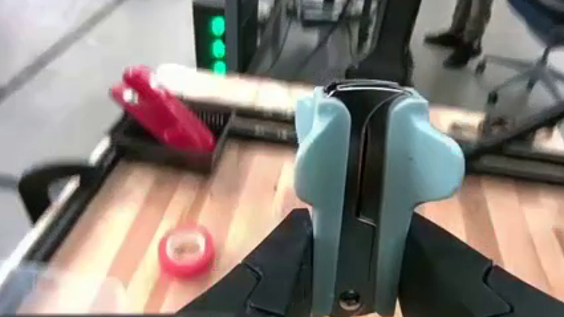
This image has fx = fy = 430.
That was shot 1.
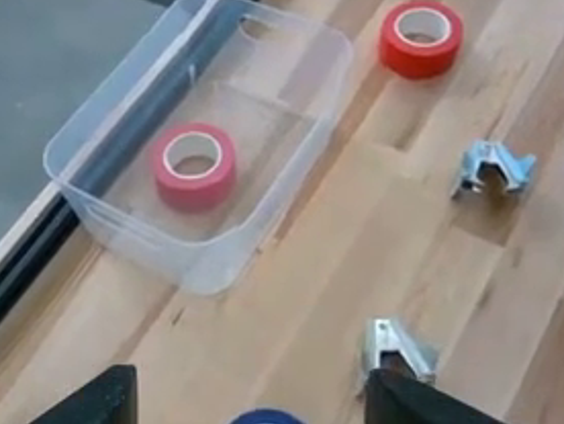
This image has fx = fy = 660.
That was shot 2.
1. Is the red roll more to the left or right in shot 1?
left
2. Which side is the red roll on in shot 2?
right
